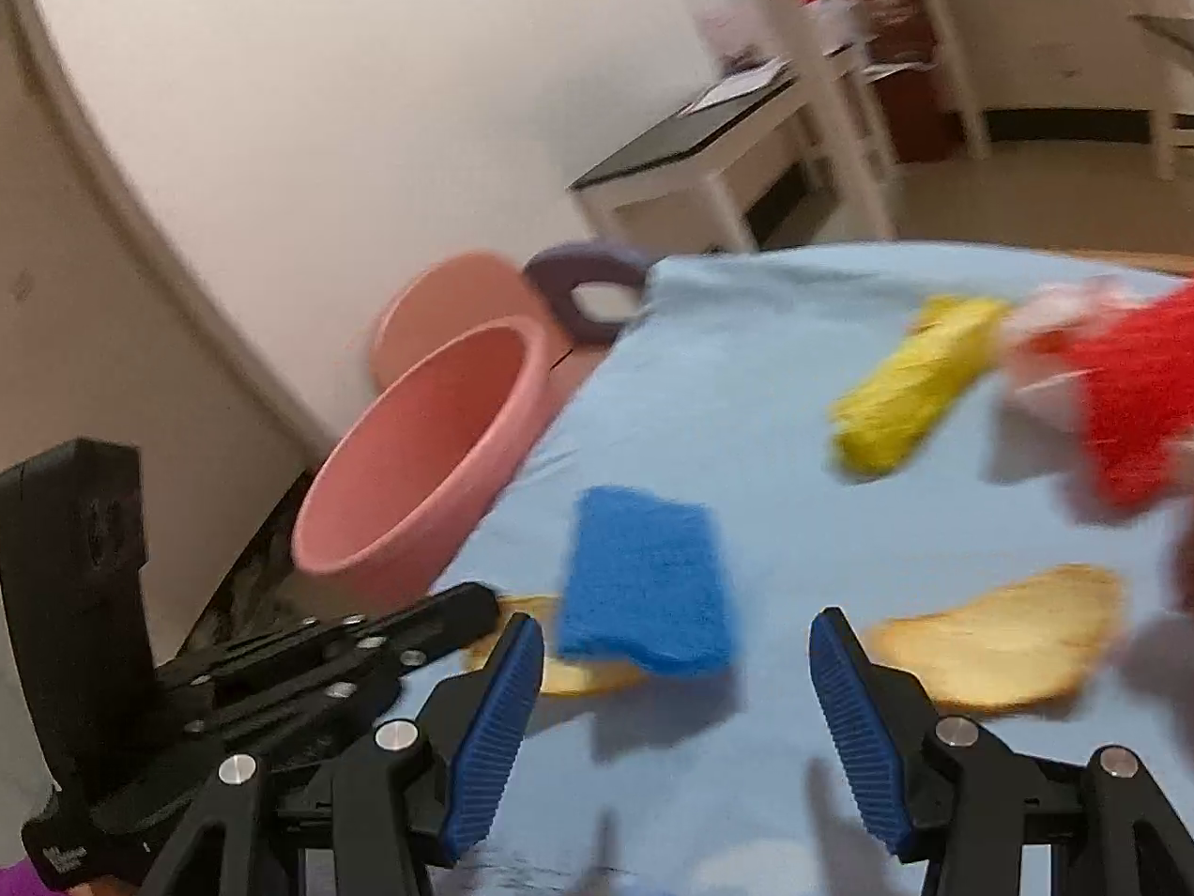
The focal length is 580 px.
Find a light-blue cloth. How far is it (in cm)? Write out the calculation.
Pixel: (645, 592)
Edges: (569, 570), (725, 594)
Apparent size = √((725 − 569)² + (594 − 570)²) = 158 px
Physical size ≈ 4.8 cm
Distance from the camera = focal length × physical size ÷ apparent size = 580 × 4.8 ÷ 158 = 17.6 cm
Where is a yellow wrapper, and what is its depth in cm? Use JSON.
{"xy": [884, 418], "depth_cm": 20.2}
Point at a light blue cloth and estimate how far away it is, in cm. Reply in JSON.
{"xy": [702, 799], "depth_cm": 15.6}
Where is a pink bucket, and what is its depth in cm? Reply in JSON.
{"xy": [420, 469], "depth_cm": 45.5}
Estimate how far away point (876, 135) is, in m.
1.38
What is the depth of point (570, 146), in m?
0.99
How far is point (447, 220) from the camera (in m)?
0.84
